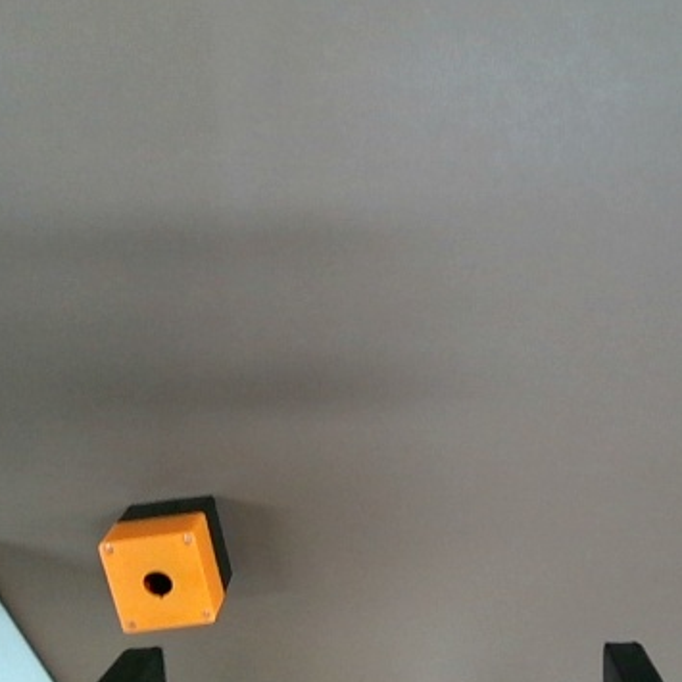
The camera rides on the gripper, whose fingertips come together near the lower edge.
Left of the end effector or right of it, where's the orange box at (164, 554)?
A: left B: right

A

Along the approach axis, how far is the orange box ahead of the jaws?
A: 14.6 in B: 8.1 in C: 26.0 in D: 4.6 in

A

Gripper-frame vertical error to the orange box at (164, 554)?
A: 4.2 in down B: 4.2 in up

A

